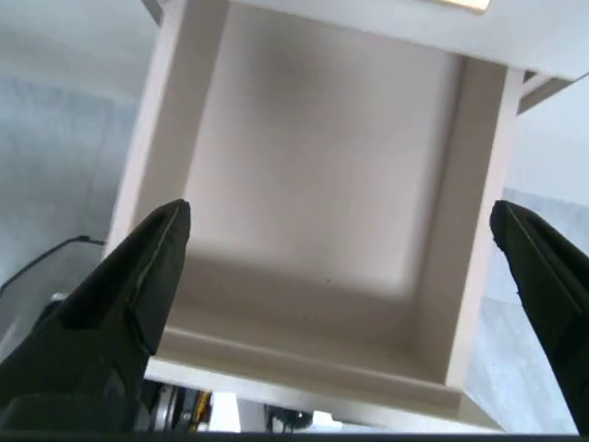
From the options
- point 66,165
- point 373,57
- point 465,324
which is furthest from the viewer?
point 66,165

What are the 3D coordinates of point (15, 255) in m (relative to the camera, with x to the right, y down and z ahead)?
(-0.589, 0.074, 0.872)

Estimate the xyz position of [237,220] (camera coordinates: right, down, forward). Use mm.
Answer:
(-67, -1, 481)

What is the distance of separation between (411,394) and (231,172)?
0.304 meters

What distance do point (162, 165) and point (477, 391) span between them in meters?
0.770

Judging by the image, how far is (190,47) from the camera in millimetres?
386

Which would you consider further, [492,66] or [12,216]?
[12,216]

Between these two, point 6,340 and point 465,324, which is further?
point 6,340

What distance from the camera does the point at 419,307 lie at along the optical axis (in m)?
0.466

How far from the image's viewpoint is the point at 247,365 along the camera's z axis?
378 millimetres

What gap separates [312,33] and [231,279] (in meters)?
0.307

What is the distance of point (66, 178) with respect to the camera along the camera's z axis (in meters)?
0.858

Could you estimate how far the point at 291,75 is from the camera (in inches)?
18.59

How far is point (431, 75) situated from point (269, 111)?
7.83 inches

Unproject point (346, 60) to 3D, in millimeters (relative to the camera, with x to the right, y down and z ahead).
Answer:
(62, -191, 474)

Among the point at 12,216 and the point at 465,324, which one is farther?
the point at 12,216

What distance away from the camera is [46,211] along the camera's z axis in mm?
866

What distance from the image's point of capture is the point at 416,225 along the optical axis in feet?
1.536

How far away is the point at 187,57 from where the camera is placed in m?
0.382

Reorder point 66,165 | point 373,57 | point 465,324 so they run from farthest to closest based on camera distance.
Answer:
point 66,165 > point 373,57 > point 465,324

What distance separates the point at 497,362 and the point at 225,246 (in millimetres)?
641

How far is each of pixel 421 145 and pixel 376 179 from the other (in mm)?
68

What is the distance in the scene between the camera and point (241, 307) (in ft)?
1.607
